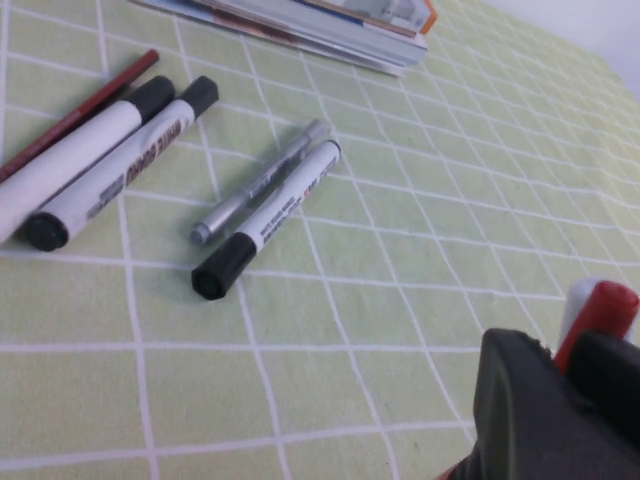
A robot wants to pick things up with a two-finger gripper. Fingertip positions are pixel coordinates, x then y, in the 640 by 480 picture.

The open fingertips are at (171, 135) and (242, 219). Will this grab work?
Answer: No

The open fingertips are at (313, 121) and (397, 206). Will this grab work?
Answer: No

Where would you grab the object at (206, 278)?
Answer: [[234, 166], [312, 224]]

